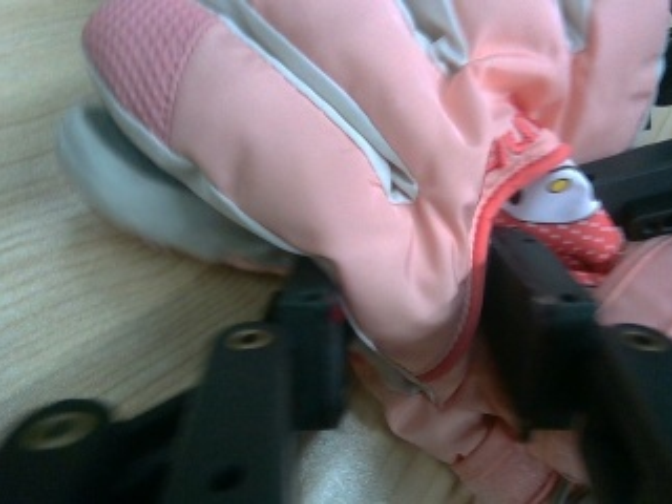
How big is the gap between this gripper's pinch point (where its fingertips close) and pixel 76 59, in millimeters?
100

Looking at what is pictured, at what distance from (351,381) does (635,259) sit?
71 millimetres

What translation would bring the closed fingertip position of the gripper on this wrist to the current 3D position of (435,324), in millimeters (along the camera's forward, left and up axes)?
(-30, 2, -7)

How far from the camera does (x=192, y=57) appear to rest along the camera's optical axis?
0.250 feet

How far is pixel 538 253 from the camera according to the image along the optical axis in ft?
0.259

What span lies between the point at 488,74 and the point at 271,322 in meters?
0.067

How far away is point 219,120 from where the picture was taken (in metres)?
0.076

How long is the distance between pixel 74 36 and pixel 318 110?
8.1 cm

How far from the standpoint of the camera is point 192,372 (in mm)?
101

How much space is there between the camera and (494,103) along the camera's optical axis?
0.097m

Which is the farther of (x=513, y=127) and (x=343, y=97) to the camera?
(x=513, y=127)

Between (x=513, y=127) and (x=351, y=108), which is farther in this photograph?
(x=513, y=127)

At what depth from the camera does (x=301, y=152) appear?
0.077 m

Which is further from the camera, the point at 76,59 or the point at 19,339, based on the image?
the point at 76,59

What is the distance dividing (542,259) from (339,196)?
3.7cm

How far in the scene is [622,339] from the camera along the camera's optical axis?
62 mm

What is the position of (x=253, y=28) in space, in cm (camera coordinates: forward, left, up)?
(7.8, 1.4, 3.8)

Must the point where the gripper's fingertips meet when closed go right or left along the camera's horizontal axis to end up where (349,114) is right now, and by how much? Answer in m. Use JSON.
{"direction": "left", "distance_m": 0.018}

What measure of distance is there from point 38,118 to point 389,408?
0.336 feet

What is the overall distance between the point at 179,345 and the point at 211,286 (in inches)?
0.59

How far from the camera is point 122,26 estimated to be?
3.04 inches

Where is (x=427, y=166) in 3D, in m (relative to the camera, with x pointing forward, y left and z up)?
(0.080, -0.016, 0.015)

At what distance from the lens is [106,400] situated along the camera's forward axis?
0.093m

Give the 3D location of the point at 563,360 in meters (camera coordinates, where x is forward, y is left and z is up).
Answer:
(0.066, -0.035, -0.017)

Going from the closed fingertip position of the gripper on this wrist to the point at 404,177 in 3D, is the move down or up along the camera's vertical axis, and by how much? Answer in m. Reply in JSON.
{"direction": "up", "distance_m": 0.020}
